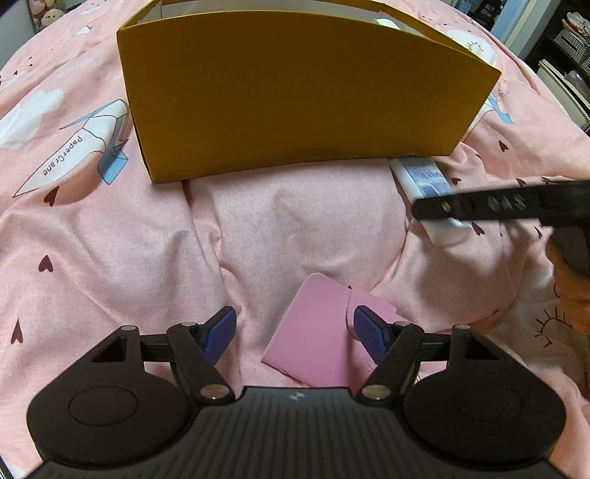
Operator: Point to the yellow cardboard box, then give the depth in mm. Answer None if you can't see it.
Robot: (295, 100), 158 millimetres
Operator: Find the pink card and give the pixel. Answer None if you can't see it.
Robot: (317, 332)
